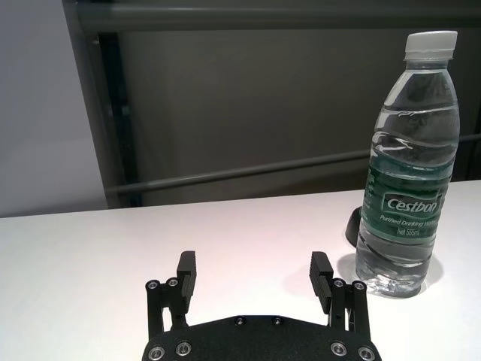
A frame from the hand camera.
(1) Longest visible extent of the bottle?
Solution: about 0.220 meters
